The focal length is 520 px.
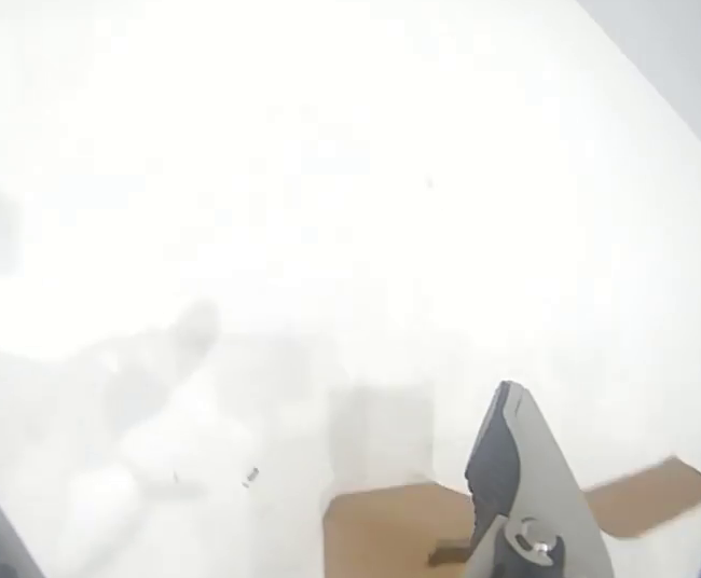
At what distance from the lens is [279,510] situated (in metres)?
0.28

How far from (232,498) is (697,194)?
0.48 meters

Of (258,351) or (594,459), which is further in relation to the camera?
(594,459)

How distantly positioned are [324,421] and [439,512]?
81mm

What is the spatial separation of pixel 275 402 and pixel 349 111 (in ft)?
0.57

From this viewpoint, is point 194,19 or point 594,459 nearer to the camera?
point 194,19

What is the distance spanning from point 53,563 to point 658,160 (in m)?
0.53

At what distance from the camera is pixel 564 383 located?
1.376ft

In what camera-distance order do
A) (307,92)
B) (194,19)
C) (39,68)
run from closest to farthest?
(39,68), (194,19), (307,92)

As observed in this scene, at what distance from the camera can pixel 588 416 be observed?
43.6cm

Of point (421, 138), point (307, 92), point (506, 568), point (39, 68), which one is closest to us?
point (506, 568)

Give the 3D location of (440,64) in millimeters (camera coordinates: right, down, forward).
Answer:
(54, -138, 356)

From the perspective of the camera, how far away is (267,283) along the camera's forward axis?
28.6cm

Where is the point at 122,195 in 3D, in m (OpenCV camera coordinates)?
(-0.110, -0.047, 0.245)

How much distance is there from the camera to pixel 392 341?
1.089ft

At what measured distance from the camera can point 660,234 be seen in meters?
0.48

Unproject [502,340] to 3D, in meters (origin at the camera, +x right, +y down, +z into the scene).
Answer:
(0.104, 0.037, 0.384)

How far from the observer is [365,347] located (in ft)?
1.05

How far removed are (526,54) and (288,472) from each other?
0.32m

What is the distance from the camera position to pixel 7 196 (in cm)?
21.5

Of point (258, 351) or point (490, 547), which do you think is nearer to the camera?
point (490, 547)

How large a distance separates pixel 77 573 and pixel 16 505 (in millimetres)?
47

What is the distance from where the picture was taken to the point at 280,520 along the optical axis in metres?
0.28
